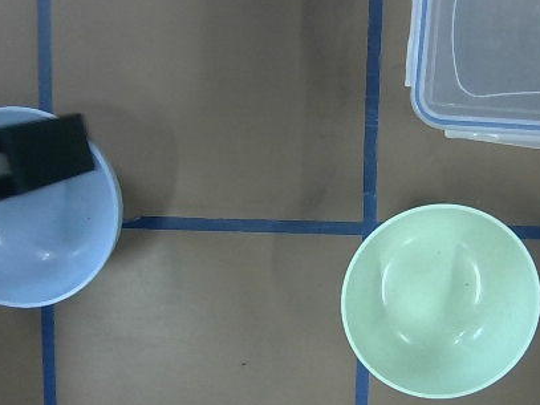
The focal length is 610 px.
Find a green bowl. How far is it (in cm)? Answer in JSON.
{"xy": [441, 286], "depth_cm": 46.1}
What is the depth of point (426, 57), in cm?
37.2
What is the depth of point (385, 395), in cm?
47.9
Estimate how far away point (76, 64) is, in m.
0.451
